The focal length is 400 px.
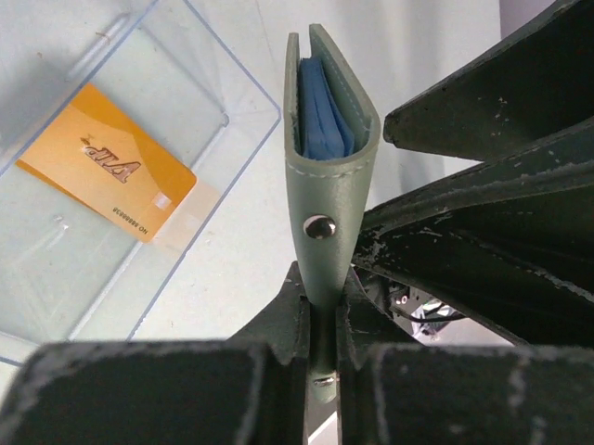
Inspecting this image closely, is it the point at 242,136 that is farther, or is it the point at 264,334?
the point at 242,136

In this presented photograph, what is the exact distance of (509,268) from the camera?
96 mm

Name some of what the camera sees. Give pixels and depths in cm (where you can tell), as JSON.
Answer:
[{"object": "card holder", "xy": [329, 177], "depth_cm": 7.6}, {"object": "clear box", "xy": [29, 279]}]

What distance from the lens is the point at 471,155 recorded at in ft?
0.520

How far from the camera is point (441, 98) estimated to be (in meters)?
0.148

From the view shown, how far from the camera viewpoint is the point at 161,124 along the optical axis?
27.6 cm

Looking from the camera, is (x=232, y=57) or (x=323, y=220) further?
(x=232, y=57)

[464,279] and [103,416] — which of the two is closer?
[103,416]

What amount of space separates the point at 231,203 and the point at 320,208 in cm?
24.3

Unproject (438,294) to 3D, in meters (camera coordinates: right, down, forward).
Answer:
(0.040, 0.020, 0.110)

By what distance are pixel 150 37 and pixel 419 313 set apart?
0.427 meters

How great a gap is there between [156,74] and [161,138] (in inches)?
1.62

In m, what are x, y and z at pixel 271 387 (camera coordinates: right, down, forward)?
(-0.003, 0.017, 0.041)

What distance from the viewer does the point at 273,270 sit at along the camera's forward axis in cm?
35.4

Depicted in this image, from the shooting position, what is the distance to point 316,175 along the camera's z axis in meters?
0.076

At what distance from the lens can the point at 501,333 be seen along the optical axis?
10.3 cm

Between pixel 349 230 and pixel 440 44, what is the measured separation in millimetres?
472

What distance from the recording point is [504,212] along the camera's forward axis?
0.088 meters
